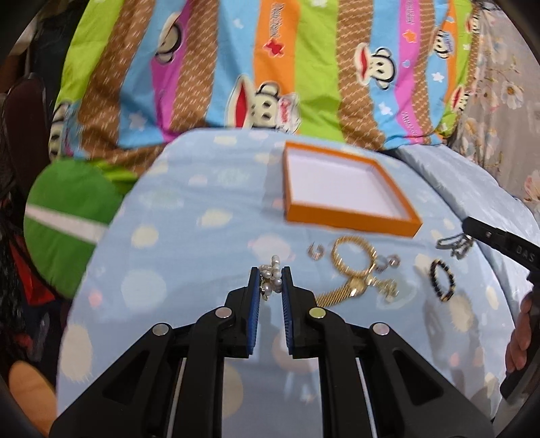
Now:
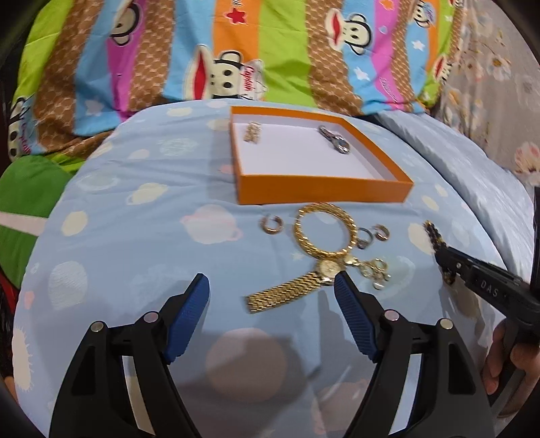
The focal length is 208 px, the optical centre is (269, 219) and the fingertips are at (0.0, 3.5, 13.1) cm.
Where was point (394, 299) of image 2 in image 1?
[399, 310]
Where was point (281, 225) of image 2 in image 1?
[323, 252]
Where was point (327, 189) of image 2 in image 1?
[356, 223]
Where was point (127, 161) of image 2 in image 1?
[188, 186]
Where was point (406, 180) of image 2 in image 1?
[416, 219]
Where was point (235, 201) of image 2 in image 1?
[287, 231]
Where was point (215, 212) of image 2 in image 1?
[273, 239]
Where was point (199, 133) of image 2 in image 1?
[249, 166]
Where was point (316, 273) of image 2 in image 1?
[346, 288]
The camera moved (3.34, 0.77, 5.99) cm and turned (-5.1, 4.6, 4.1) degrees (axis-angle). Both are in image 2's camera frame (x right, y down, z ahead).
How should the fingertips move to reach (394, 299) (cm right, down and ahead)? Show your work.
Match in image 1: (399, 310)
Lens distortion: too large to triangulate
Depth ≈ 13.8 cm
Right of the camera ≈ 10.1 cm
Down from the camera ≈ 6.5 cm
Offset = (right, down, depth) − fingertips = (10.1, 6.5, 13.8) − (0.0, 3.5, 13.1) = (10.1, 3.0, 0.7) cm
Between the fingers? no
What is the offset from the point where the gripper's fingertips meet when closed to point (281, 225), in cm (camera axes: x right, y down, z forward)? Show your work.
Match in image 1: (323, 252)
Lens distortion: too large to triangulate
Depth ≈ 17.3 cm
Right of the camera = (x − centre x) × depth / focal length = (281 − 269) × 17.3 / 208 = 1.0 cm
Down from the camera = (y − centre y) × depth / focal length = (225 − 219) × 17.3 / 208 = 0.5 cm
Offset = (right, down, depth) − fingertips = (1.0, 0.5, 17.3) − (0.0, 3.5, 13.1) = (1.0, -3.0, 4.2) cm
Between the fingers? no
